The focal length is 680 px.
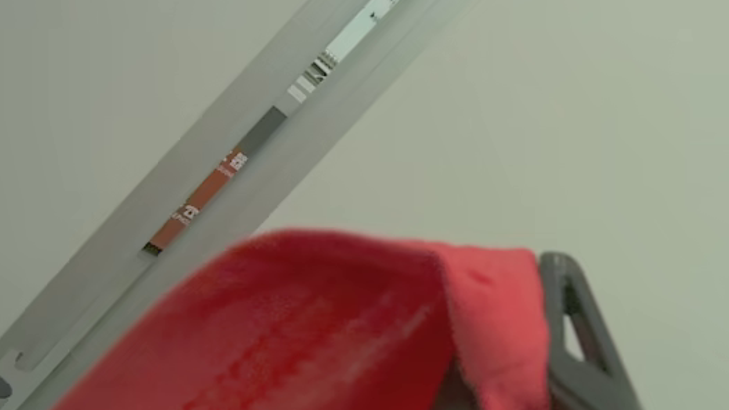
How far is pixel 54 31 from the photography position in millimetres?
459

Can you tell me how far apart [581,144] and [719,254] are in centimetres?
28.2

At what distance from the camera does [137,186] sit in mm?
506

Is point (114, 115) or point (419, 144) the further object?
point (419, 144)

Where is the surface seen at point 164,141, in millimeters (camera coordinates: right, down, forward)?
(-132, -42, 502)

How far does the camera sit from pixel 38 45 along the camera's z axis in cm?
45.9

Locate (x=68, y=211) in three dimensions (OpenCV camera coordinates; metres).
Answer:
(-0.191, 0.005, 0.498)

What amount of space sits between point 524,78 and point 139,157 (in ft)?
1.021

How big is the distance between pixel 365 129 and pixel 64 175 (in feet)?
0.677

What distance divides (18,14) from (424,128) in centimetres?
28.0

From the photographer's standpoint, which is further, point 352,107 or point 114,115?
point 352,107

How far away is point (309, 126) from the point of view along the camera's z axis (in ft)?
1.758

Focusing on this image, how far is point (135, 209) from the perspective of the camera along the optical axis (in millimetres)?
512

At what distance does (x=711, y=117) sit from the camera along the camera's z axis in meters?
0.685

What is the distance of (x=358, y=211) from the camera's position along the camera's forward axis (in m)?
0.575

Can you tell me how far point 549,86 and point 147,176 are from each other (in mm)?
337

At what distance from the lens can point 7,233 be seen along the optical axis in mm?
490

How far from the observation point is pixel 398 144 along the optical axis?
0.566m

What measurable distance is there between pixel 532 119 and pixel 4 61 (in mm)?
391

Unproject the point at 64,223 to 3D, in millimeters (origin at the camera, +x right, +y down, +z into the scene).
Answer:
(-195, 13, 499)
